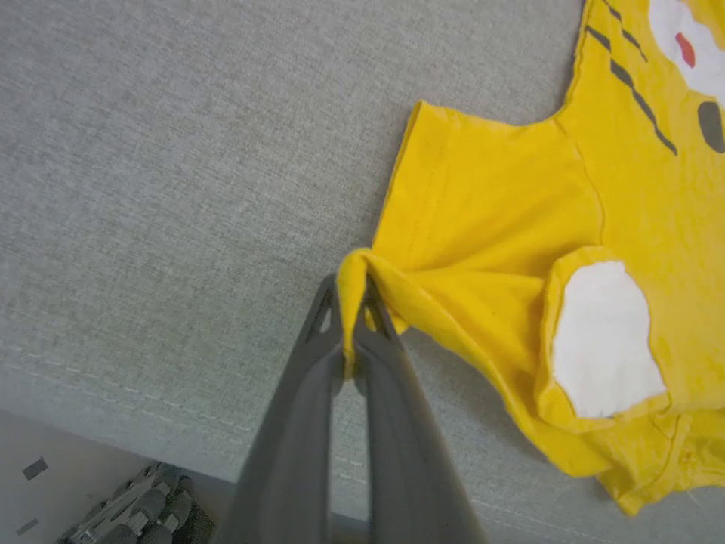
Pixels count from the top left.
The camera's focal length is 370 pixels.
Query: Depth to the sleeve at (478,212), please. (in centimetres) Digits only.
Result: 16.2
Query: Estimate depth: the spot at (5,151). (in centimetres) Digits only.
Result: 10.2
Query: Distance of the spot at (24,181) relative to the spot at (242,372), in centimetres? Digits only.
Result: 9.4
Query: Measure the spot at (94,382) to the sleeve at (478,212), straight line. (in centimetres) Digits only.
Result: 16.0
Query: Depth to the spot at (94,382), please. (in centimetres) Digits only.
Result: 11.7
Query: Which object lies further away from the lens, the spot at (672,428) or the spot at (24,181)?
Result: spot at (672,428)
